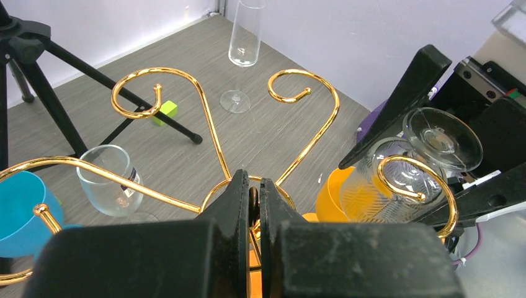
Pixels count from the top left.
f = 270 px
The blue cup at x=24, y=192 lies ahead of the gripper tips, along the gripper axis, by 8 centimeters.
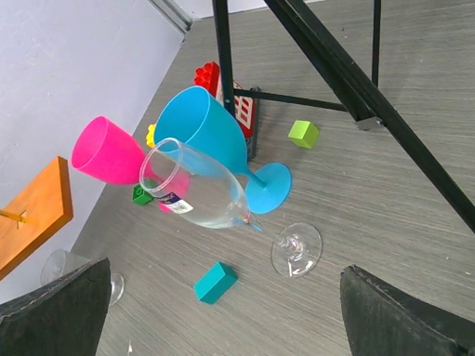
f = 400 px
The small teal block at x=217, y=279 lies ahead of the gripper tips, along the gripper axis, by 18 centimeters.
